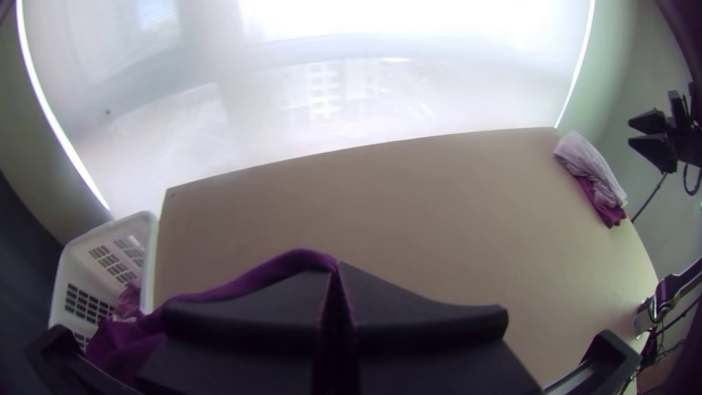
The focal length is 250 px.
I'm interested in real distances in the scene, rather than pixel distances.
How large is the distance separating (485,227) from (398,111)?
0.436 metres

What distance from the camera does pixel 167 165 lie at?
23.41 inches

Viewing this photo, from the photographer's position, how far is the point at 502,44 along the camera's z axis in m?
0.556

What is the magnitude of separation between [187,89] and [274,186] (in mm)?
329

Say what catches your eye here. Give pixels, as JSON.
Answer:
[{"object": "purple t-shirt", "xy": [245, 281]}, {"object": "magenta cloth", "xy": [605, 207]}, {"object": "dull pink cloth", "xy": [129, 299]}]

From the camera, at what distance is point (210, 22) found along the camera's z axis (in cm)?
37.9

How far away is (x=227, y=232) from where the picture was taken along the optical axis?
1.292 feet

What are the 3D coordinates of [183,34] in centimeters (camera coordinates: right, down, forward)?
(-31.8, -35.5, 37.6)

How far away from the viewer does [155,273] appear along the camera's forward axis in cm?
34.0

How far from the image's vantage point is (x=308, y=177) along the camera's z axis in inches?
18.61

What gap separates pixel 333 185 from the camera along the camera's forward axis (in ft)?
1.496

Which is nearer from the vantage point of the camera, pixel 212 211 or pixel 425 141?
pixel 212 211

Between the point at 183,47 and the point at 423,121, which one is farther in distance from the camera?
the point at 423,121

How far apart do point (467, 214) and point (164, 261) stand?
0.535 meters

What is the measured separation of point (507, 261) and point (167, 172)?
0.827 metres

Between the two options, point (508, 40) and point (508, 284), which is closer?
point (508, 284)

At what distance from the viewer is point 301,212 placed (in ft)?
1.371

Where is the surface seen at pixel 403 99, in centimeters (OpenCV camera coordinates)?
(19.9, -29.3, 65.6)
